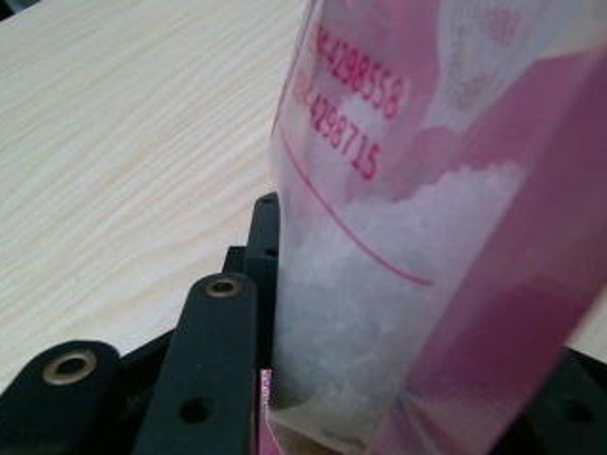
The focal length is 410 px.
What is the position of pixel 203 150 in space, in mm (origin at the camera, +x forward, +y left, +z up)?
(206, 50, 39)

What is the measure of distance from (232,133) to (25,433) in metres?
0.175

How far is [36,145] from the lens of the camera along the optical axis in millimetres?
237

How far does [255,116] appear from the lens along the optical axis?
0.702 ft

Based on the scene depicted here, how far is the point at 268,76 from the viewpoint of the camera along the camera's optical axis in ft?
0.761

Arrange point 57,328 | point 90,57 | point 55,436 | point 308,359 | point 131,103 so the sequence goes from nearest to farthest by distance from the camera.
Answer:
1. point 55,436
2. point 308,359
3. point 57,328
4. point 131,103
5. point 90,57

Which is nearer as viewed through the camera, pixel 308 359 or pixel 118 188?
pixel 308 359

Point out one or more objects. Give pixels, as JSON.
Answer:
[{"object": "crystals", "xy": [355, 275]}]

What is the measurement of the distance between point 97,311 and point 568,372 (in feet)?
0.523

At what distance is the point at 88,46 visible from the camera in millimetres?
298

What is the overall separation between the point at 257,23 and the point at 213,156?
0.121 meters

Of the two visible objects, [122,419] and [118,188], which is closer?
[122,419]

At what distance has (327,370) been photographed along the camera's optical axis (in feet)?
0.232

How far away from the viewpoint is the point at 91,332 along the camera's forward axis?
0.518ft

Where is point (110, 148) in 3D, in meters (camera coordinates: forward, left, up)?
(0.222, 0.104, 0.043)

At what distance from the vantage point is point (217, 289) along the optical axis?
8.1 centimetres

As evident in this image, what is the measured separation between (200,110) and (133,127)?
3.9 cm

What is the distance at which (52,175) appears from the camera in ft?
0.716
